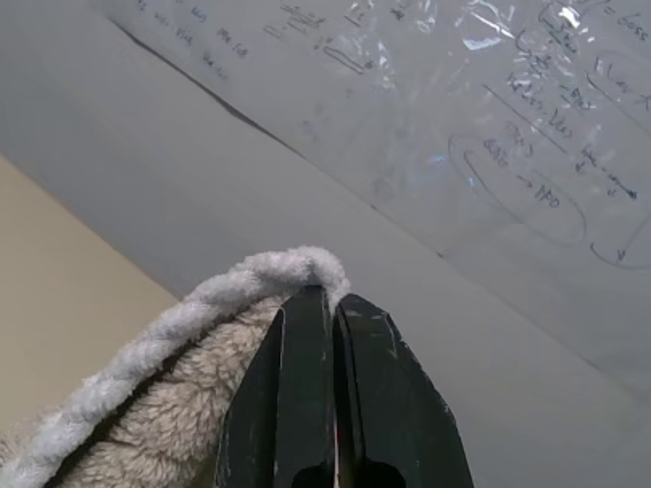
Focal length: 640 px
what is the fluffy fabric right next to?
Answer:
it's right next to the dark gripper fingers, at their tips.
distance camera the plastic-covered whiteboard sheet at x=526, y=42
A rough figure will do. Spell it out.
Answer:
One hundred sixteen centimetres.
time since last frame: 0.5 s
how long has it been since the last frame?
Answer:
it has been 0.5 s since the last frame.
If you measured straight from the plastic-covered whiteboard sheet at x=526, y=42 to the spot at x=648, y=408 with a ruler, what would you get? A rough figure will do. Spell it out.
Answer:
Sixty-eight centimetres.
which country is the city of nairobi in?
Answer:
kenya
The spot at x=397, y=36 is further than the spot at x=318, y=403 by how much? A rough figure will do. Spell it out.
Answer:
One hundred ten centimetres.
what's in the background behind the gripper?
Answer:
there's a pale wall with a shiny sheet on it that has handwriting all over.
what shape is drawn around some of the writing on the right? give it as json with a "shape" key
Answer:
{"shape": "oval"}
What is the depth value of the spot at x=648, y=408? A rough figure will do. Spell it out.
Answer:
One hundred eighteen centimetres.
